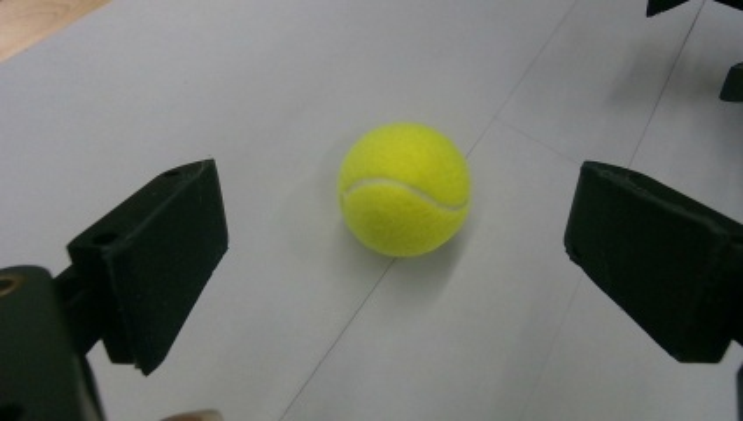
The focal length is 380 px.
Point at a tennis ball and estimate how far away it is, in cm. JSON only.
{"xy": [403, 176], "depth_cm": 16.2}
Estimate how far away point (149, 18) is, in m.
0.294
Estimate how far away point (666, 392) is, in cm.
18.5
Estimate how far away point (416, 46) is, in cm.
30.2
